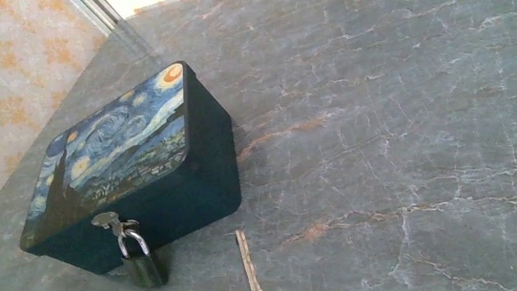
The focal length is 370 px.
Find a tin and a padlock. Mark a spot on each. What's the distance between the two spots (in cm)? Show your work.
Tin: at (131, 175), depth ≈ 27.3 cm
Padlock: at (143, 263), depth ≈ 29.5 cm
Gap across the image ≈ 7.0 cm
Depth gap = 29.5 − 27.3 = 2.2 cm
Straight-line distance = √(gap across the image² + depth gap²) = √(7.0² + 2.2²) = 7.3 cm
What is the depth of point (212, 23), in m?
0.51
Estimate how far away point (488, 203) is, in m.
0.22
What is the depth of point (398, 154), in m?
0.26
